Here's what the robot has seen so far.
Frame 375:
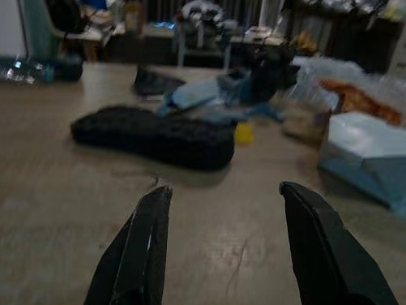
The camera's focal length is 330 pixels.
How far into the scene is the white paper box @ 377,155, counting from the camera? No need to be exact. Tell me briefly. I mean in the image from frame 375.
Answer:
About 320 millimetres from the camera.
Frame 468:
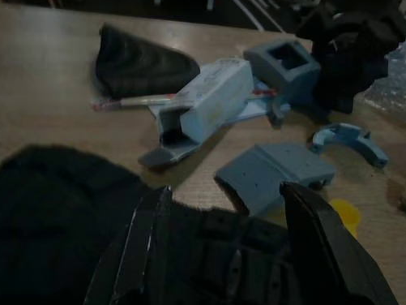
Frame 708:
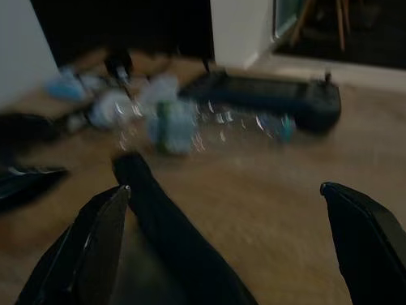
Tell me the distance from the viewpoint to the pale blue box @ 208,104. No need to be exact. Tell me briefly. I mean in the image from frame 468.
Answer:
The pale blue box @ 208,104 sits about 251 millimetres away.
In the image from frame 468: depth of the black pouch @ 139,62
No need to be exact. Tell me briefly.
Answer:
Roughly 336 millimetres.
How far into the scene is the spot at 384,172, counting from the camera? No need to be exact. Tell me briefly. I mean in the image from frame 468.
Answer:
Looks like 287 millimetres.
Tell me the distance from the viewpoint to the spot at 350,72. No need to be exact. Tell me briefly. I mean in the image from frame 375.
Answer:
Approximately 657 millimetres.
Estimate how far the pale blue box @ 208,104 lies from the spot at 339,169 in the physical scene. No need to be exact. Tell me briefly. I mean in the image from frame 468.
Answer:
Close to 125 millimetres.
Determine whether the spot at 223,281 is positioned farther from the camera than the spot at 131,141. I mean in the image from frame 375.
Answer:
no
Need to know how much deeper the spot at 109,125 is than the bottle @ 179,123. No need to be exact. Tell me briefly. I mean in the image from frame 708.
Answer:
About 56 millimetres further away.
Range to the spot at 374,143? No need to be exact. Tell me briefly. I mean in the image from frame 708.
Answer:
The depth is 370 millimetres.
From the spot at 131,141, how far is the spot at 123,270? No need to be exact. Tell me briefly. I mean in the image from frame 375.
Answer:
They're about 331 millimetres apart.
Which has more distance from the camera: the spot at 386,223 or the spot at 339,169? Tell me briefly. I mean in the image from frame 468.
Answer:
The spot at 339,169 is farther.
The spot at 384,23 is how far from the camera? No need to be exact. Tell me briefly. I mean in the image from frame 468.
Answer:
Depth: 293 millimetres.
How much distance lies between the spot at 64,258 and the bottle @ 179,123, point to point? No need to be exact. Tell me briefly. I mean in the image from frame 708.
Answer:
It's about 295 millimetres.
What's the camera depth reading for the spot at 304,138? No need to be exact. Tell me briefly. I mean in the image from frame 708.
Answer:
It's about 387 millimetres away.
